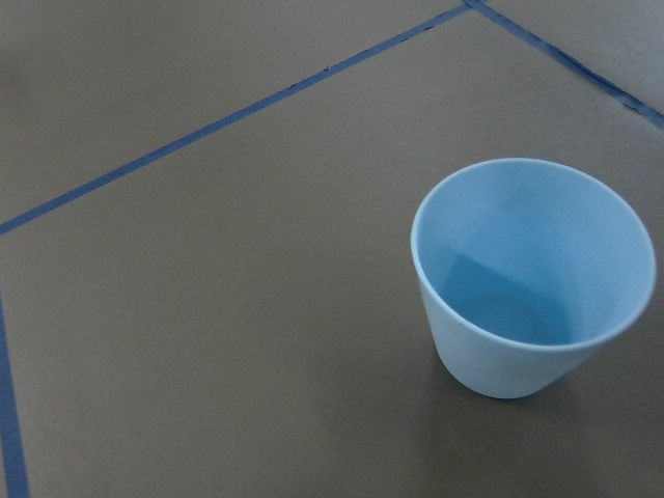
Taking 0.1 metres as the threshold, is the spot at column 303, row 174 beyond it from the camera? yes
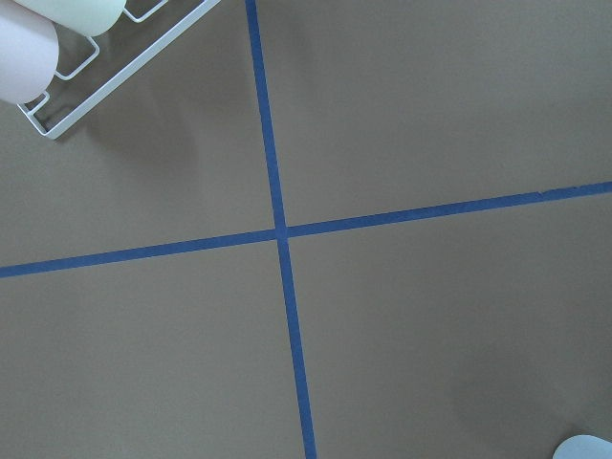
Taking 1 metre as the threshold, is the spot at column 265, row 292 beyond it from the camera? no
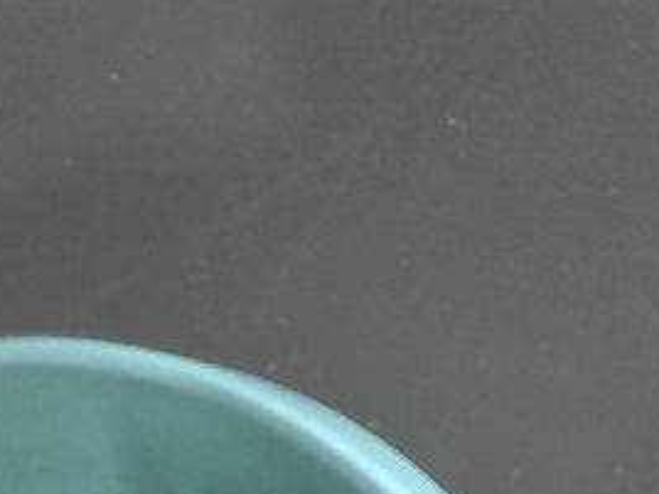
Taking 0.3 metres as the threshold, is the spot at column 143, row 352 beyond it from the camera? no
